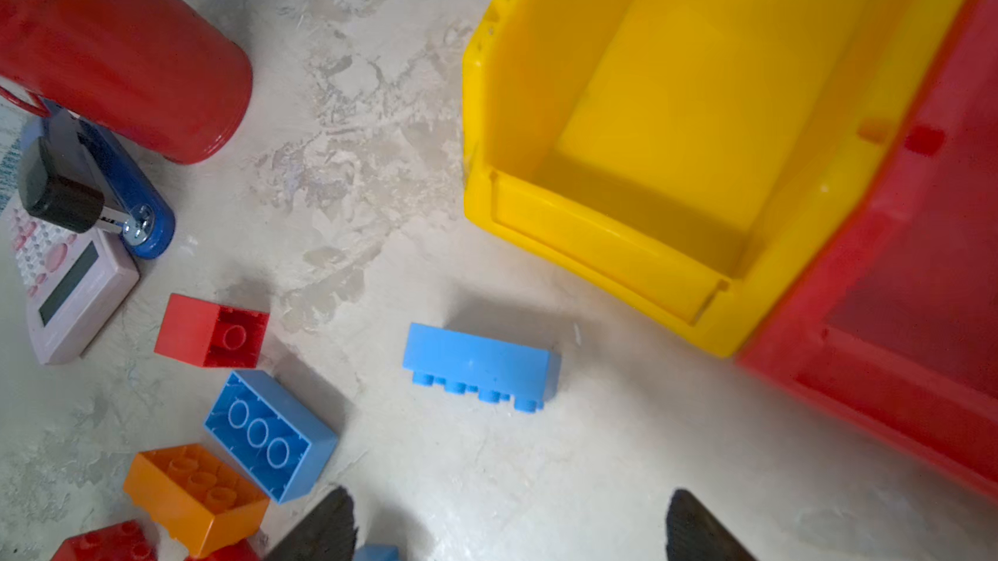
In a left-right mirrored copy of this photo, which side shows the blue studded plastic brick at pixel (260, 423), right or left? right
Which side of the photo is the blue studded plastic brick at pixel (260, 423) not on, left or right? right
